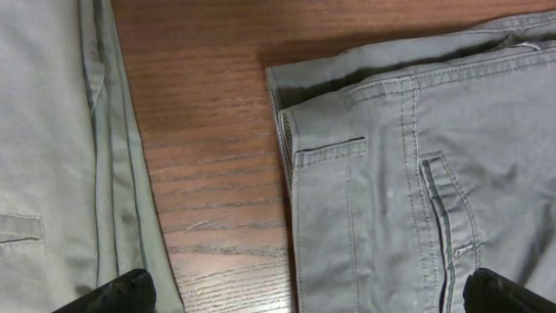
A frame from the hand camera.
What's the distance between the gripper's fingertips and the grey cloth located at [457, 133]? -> about 0.174 metres
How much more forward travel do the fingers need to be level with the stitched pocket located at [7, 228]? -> about 0.067 metres
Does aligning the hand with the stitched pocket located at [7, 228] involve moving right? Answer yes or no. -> no
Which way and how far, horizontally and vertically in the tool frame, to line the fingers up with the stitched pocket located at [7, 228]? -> left 0.155 metres, down 0.029 metres
